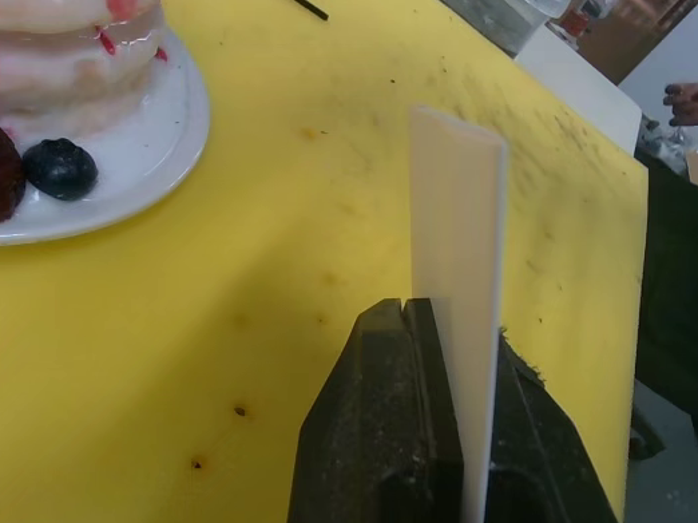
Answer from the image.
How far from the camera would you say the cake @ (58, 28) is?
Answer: roughly 10.6cm
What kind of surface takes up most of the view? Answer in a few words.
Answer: A stained yellow tabletop
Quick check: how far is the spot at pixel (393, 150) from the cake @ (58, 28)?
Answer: roughly 13.7cm
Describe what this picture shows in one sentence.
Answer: A dark gripper holds a flat, thin white piece upright over a marked yellow table, with a white plate of stacked, glazed-looking food and a dark berry at the left.
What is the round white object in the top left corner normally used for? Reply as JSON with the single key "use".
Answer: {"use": "serving food"}
